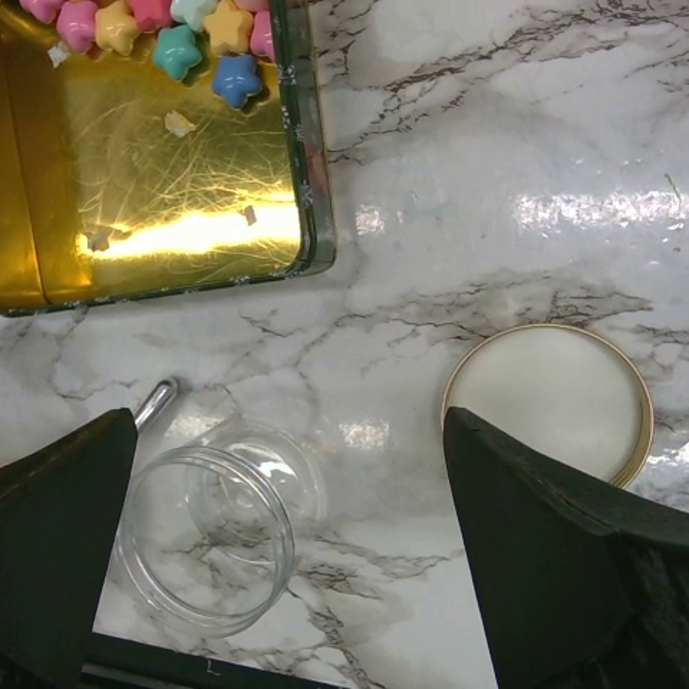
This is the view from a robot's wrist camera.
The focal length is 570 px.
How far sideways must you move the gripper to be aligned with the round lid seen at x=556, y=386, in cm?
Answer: right 11.5 cm
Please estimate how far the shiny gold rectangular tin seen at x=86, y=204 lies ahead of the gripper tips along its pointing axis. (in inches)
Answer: 6.7 in
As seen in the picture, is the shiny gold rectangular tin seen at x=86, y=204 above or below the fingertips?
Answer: above
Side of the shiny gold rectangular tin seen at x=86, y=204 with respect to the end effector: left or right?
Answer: left
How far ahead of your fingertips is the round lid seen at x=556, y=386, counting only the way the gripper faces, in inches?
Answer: 2.5 in
